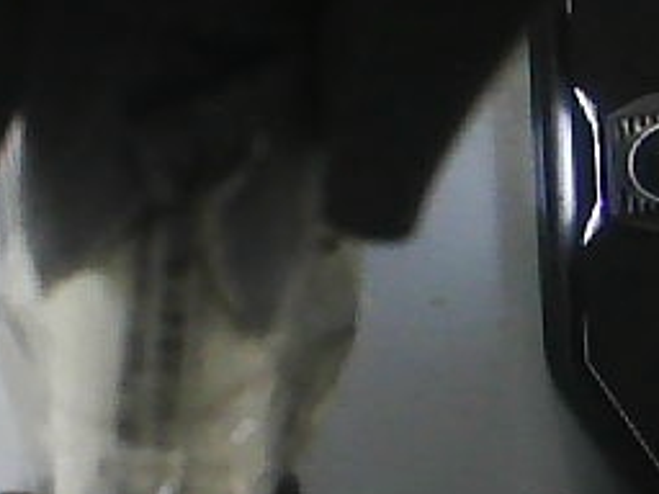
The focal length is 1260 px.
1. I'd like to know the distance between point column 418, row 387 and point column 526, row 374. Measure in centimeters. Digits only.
8.1
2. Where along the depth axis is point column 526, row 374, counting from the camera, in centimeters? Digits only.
99.5
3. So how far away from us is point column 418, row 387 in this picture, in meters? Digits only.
0.997
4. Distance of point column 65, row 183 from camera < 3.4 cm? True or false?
False
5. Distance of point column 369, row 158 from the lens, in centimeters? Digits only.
6.5
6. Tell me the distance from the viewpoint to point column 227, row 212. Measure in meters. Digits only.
0.076
